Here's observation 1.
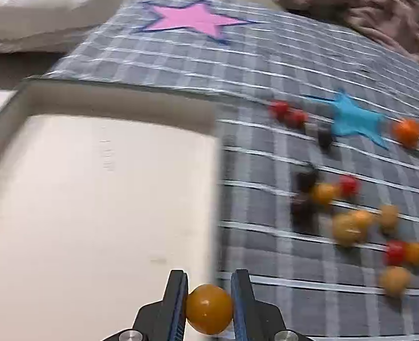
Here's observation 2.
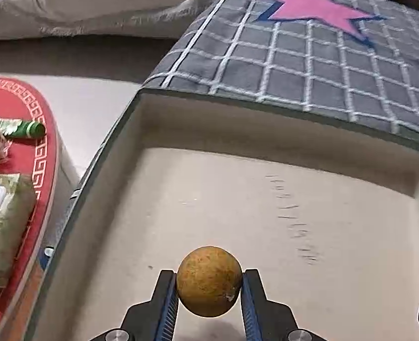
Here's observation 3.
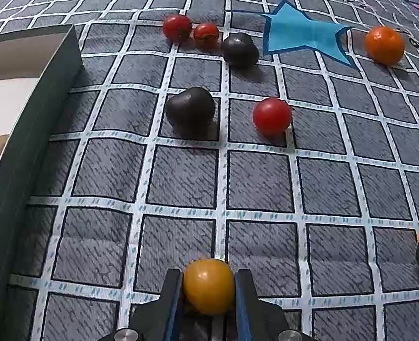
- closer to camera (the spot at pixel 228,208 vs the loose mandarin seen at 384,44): The spot at pixel 228,208.
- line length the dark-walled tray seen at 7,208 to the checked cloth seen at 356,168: 18.8 cm.
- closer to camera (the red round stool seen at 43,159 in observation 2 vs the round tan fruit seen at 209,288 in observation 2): The round tan fruit.
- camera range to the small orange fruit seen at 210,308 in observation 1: 10.3 cm.
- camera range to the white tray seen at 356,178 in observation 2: 19.4 cm.
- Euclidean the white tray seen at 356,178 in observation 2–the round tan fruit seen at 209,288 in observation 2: 14.2 cm.
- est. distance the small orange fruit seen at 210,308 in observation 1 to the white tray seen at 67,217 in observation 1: 15.5 cm.
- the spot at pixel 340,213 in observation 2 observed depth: 17.7 cm.
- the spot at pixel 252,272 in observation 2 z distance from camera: 11.1 cm.
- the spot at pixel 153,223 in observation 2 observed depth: 17.2 cm.
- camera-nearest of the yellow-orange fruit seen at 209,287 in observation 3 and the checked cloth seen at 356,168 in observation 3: The yellow-orange fruit.
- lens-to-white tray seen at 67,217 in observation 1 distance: 21.3 cm.
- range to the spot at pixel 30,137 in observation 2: 47.0 cm.
